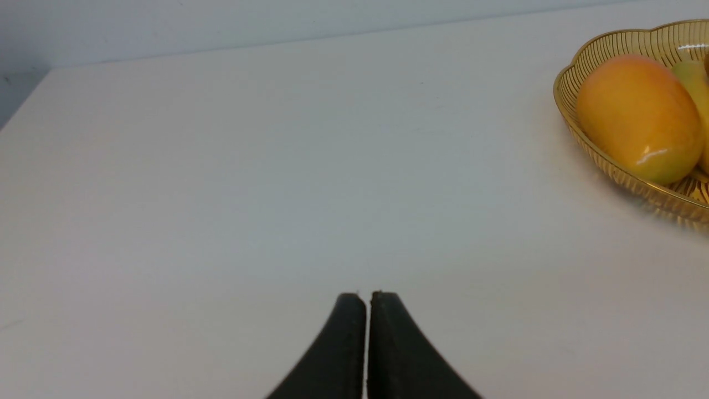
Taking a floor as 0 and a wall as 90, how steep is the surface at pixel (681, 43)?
about 37 deg
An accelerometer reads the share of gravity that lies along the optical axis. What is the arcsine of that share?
about 40 deg
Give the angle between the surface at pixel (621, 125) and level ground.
about 49 deg
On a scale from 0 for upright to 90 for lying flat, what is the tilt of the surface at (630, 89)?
about 68 deg
